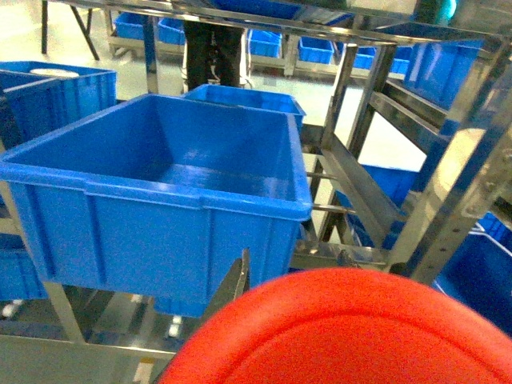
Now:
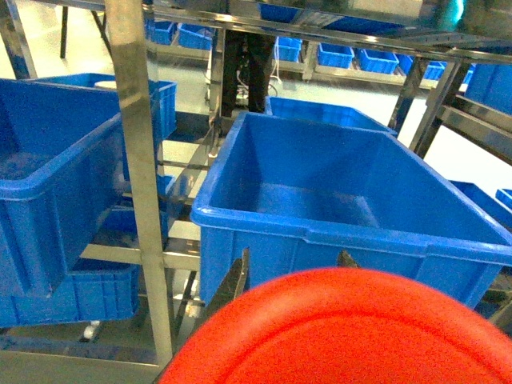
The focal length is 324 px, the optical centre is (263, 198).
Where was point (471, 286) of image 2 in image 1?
[268, 241]
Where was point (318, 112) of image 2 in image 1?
[257, 99]
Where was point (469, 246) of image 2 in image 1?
[247, 199]
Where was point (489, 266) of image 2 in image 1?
[276, 220]
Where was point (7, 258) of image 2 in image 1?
out of view
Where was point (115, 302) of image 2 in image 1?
[34, 280]
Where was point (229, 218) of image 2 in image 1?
[12, 171]
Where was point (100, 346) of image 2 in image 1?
[16, 323]
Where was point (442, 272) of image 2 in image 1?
[236, 227]
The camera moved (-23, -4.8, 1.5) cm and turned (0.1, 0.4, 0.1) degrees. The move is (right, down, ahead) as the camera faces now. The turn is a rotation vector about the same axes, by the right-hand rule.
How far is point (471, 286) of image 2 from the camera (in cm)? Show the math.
Same point in image 1: (268, 241)
Lens distortion: small
Without the rotation = (268, 241) rotated by (-0.1, -0.4, -0.1) degrees = (266, 242)
Parallax in x = 266 - 471 = -205 px
Pixels from centre = 266 - 263 = 3 px
Depth = (focal length × move right - pixels from centre × move ahead) / parallax = (324 × (-23) - 3 × 1.5) / (-205) = (-7452 - 4.5) / (-205) = -7456.5 / (-205) = 36.4 cm
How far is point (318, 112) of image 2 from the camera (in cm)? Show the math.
Same point in image 1: (257, 99)
Lens distortion: small
Without the rotation = (257, 99) rotated by (-0.1, -0.4, -0.1) degrees = (255, 100)
Parallax in x = 255 - 318 = -63 px
Pixels from centre = 255 - 263 = -8 px
Depth = (focal length × move right - pixels from centre × move ahead) / parallax = (324 × (-23) - (-8) × 1.5) / (-63) = (-7452 - (-12)) / (-63) = -7440 / (-63) = 118.1 cm
